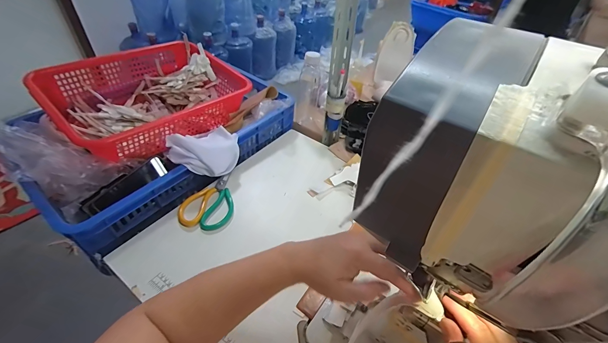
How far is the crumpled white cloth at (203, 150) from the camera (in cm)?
65.0
